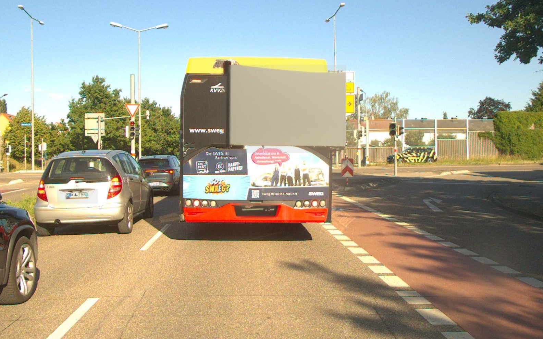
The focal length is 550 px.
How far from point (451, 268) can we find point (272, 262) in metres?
2.43

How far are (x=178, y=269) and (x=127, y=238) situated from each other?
3.00m

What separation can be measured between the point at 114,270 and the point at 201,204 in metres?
2.07

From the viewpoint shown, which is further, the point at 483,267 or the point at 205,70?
the point at 205,70

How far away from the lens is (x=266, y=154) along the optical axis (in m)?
9.15

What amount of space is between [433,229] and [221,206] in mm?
4971

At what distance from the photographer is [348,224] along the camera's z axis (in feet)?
39.6

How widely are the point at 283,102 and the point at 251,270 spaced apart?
2.64 m

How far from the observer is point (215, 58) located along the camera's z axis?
906 centimetres

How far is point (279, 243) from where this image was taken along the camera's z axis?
9380mm

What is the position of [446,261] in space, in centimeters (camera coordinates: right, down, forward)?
(251, 126, 802)

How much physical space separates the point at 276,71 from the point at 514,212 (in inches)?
362

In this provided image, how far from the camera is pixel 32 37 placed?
4357 cm

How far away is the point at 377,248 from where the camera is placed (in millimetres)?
9105

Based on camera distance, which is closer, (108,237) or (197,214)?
(197,214)

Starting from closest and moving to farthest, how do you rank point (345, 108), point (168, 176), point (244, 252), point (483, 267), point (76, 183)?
point (483, 267) → point (244, 252) → point (76, 183) → point (168, 176) → point (345, 108)

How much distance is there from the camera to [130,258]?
8.06 m

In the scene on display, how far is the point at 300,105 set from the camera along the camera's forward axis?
29.9 feet

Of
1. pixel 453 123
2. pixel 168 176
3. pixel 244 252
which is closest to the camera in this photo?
pixel 244 252

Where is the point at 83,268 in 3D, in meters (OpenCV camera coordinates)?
(-2.57, 1.28, 7.55)

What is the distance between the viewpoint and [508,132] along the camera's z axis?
65.9 meters

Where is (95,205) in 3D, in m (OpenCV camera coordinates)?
(-3.26, 0.64, 10.19)

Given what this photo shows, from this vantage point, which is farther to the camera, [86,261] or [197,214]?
[197,214]
